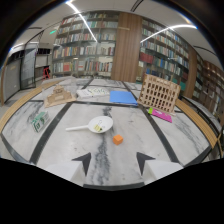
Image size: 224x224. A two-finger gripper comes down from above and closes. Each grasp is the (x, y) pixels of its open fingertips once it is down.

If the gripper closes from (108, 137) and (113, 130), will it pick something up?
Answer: No

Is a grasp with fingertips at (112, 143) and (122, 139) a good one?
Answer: Yes

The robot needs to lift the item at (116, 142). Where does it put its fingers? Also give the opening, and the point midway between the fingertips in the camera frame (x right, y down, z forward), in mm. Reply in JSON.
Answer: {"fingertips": [[111, 139], [123, 142]], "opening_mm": 51, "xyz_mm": [23, 117, 345]}

